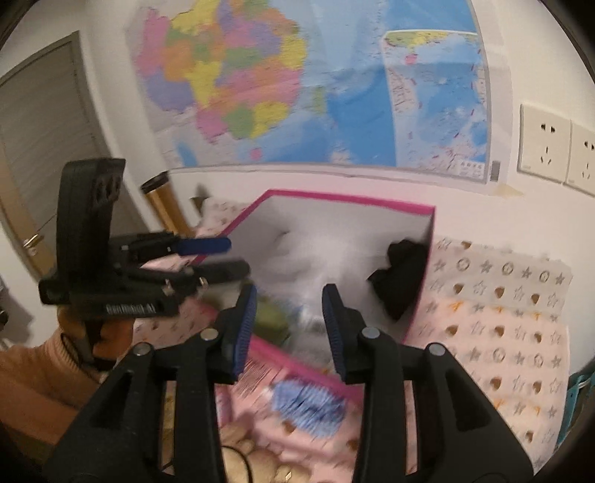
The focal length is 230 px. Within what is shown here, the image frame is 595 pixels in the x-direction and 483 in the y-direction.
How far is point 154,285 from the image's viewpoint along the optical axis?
13.2 centimetres

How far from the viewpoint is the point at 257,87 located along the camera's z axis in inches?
13.12

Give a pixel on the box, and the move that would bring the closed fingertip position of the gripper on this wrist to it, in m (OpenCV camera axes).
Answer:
(346, 203), offset (0.086, -0.083, 0.211)

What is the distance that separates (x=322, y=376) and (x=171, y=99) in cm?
68.4

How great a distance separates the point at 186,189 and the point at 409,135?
2.382 feet

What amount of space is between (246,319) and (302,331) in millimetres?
223

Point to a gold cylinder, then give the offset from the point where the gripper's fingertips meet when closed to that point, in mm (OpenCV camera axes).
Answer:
(163, 200), offset (-303, -116, 363)

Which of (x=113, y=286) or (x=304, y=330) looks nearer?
(x=113, y=286)

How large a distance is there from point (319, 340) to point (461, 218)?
26.3cm

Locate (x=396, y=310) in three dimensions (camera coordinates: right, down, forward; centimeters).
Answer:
(12.7, 9.0, 23.9)

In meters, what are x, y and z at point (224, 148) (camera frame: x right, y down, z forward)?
(-0.146, -0.195, 0.486)

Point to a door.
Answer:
(41, 148)

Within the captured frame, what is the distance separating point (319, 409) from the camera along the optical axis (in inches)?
7.47

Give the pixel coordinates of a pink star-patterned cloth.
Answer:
(495,315)

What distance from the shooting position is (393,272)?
0.869 feet

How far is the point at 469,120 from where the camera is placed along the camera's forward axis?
0.181m

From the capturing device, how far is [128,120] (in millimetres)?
760

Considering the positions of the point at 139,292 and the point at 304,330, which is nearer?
the point at 139,292

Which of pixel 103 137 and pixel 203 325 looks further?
pixel 103 137

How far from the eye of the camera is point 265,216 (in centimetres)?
42.5

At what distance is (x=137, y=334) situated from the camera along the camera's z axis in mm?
354
